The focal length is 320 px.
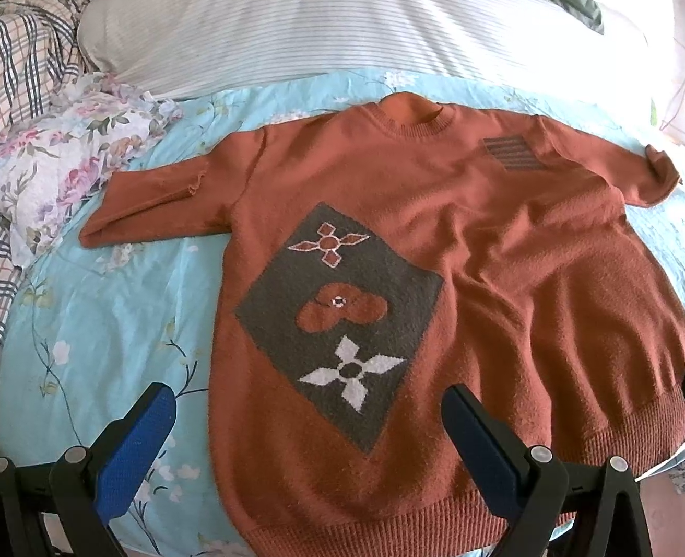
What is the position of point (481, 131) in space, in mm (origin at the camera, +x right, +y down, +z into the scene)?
(210, -218, 415)

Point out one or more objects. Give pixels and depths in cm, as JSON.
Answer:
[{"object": "light-blue floral sheet", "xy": [105, 318], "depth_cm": 25.0}, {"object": "rust-orange knit sweater", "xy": [497, 254], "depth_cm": 28.0}, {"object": "white striped pillow", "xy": [315, 20], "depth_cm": 44.9}]

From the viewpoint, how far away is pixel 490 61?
50.5 centimetres

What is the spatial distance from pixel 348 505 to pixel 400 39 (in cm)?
67.6

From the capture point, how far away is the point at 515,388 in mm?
192

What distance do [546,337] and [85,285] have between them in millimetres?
457

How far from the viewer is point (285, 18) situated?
441 millimetres

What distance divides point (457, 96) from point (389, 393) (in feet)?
1.73

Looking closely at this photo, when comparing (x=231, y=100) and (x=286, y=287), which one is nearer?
(x=286, y=287)

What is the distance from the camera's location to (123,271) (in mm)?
289

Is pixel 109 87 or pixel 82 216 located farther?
pixel 109 87

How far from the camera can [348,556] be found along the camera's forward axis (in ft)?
0.46

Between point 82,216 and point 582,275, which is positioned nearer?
point 582,275

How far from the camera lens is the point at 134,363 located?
219 millimetres

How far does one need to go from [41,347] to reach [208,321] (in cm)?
21.2

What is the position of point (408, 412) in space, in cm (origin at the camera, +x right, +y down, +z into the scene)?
(4.3, 8.4, 19.0)

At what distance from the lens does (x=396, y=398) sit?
197 mm

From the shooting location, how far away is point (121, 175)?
15.49 inches
